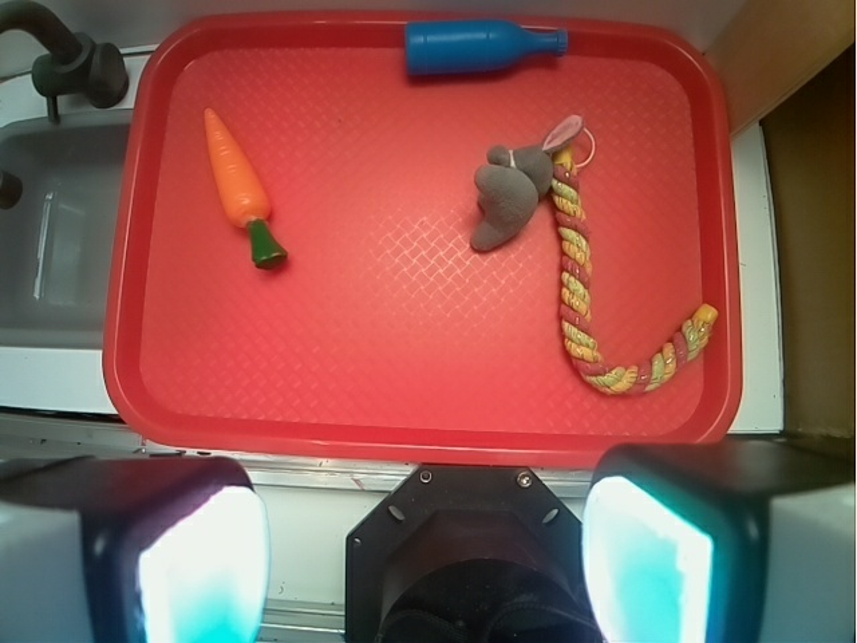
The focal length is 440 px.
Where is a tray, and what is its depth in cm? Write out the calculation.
Pixel: (401, 387)
Edge pixels: (118, 226), (734, 250)
Apparent size = sqrt((734 - 118)^2 + (250 - 226)^2) = 616 px
True size: about 42.2 cm
Depth = focal length * true size / apparent size = 440 * 42.2 / 616 = 30.1 cm
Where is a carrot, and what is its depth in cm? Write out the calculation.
Pixel: (237, 184)
Edge pixels: (219, 198), (258, 179)
Apparent size = sqrt((258 - 219)^2 + (198 - 179)^2) = 43 px
True size: about 3.0 cm
Depth = focal length * true size / apparent size = 440 * 3.0 / 43 = 30.7 cm
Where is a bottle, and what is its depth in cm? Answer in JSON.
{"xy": [480, 47], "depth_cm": 29.4}
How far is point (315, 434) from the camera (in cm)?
28.8
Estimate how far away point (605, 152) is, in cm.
30.4
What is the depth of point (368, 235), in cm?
30.6
